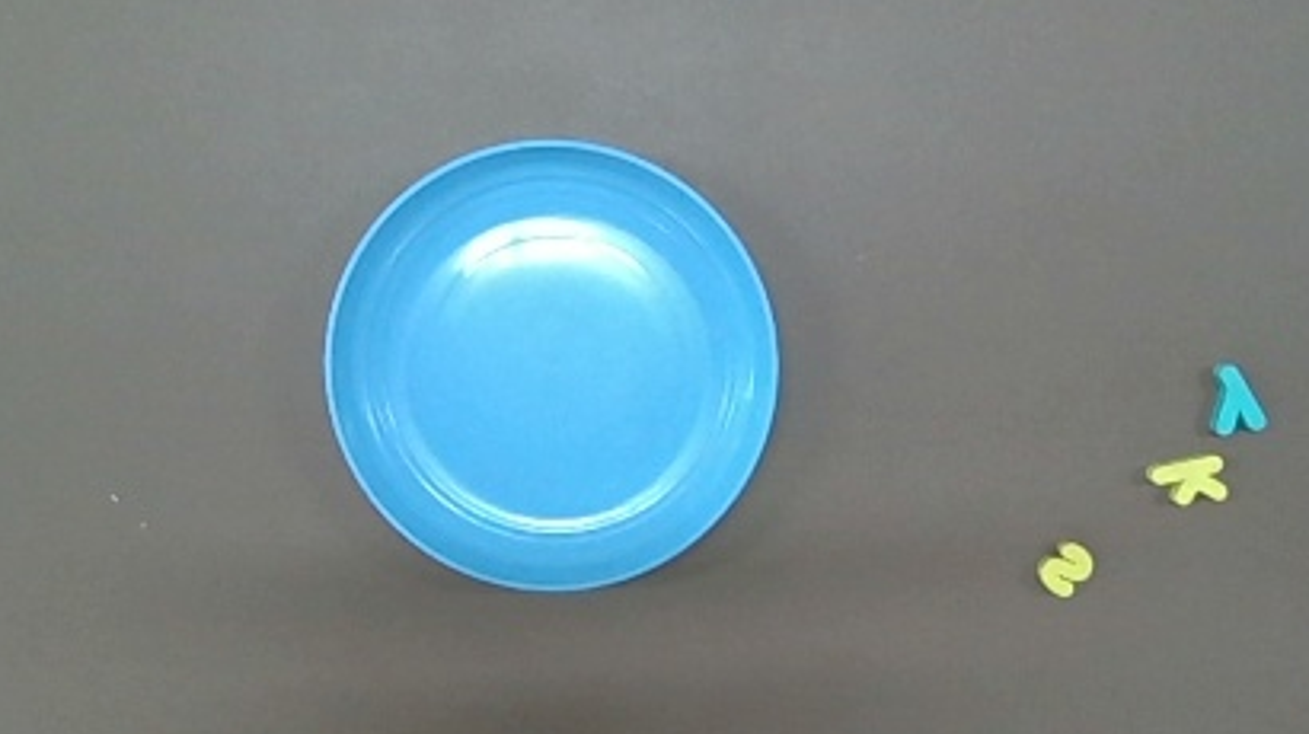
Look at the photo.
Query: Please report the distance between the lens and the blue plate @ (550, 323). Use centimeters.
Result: 55.5
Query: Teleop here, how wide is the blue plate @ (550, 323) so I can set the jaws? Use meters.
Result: 0.197
